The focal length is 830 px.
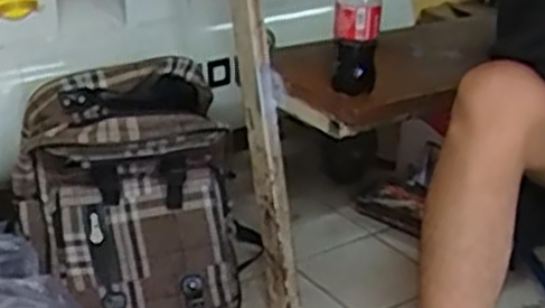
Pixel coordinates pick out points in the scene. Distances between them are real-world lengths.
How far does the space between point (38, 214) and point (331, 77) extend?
463mm

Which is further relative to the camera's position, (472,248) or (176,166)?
(176,166)

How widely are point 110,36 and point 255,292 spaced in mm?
463

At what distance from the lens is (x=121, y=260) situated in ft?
3.902

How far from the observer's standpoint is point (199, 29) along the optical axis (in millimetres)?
1323

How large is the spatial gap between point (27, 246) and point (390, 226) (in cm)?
67.1

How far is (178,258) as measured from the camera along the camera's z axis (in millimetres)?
1208

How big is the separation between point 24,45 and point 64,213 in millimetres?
239

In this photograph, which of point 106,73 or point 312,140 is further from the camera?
point 312,140

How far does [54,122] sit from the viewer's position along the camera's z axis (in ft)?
3.589

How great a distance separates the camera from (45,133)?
3.580 ft

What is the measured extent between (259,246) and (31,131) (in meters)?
0.465

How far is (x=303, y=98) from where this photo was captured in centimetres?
110.1

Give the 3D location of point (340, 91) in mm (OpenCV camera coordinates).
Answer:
(86, -79, 1050)

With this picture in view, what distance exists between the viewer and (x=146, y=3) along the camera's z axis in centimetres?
125.9

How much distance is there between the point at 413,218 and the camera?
4.919 feet

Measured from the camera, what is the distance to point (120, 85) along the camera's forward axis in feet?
3.759

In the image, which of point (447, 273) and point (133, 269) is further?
point (133, 269)

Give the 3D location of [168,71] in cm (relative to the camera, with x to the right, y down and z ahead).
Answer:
(-15.1, -12.0, 121.4)

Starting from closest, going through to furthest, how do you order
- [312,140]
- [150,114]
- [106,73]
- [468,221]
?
[468,221]
[150,114]
[106,73]
[312,140]

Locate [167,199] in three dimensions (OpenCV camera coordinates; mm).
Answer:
(-152, 66, 1215)

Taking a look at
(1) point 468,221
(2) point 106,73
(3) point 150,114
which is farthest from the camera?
(2) point 106,73

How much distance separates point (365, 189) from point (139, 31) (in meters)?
0.550
